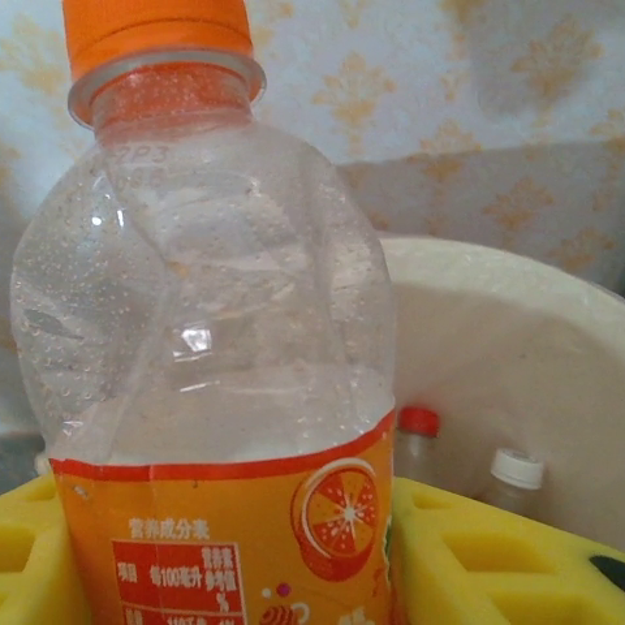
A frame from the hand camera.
Operator: Quick check: is the white cap seen at column 514, row 468 narrow enough for fingers that open to 50 mm?
Robot: yes
Operator: left or right: which way does the orange-capped bottle go to reach the white cap seen at column 514, row 468?
Robot: right
Operator: In the displayed image, does the white cap seen at column 514, row 468 lie down or up relative to the orange-capped bottle?
Robot: down
Operator: Which way, closer to the camera or farther from it, must the orange-capped bottle be carried to arrive at the white cap seen at column 514, row 468?
Robot: farther
